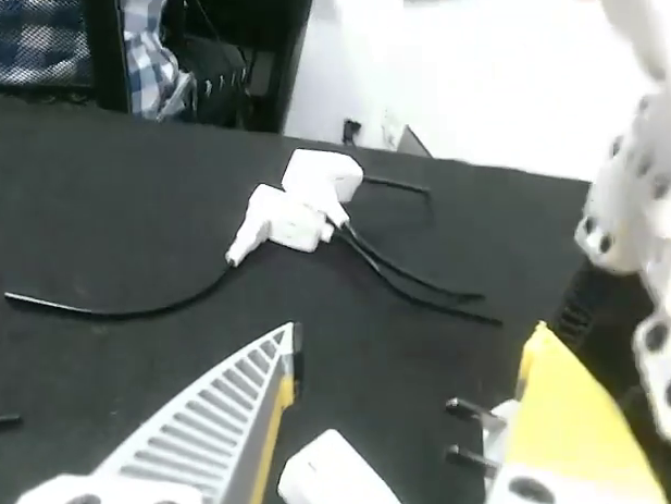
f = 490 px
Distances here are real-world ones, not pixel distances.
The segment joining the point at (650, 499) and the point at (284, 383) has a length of 2.8 inches.
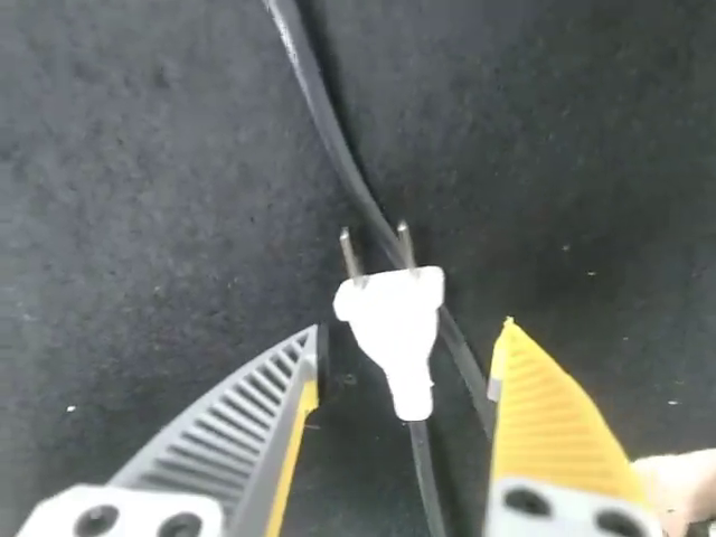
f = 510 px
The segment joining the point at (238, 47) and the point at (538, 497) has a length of 4.0 inches.
